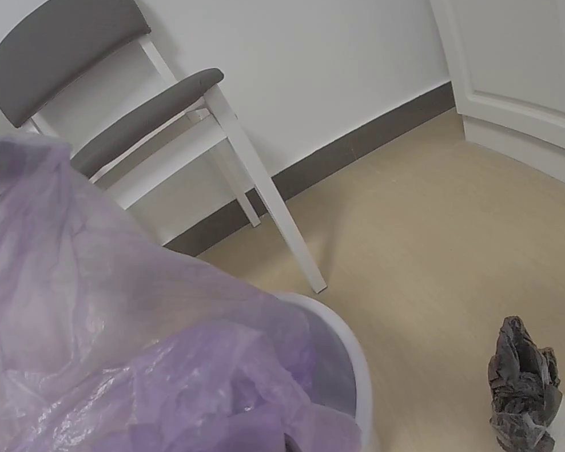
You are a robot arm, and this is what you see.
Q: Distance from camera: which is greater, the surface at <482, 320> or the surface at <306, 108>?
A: It would be the surface at <306, 108>.
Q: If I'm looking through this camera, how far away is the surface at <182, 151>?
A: Looks like 39.2cm.
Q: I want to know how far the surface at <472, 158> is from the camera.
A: Depth: 71.2cm.
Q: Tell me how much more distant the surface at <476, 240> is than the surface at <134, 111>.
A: About 14.8cm.
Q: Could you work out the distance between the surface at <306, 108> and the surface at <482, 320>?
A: Best guess: 68.7cm.
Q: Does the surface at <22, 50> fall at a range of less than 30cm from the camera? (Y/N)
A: N
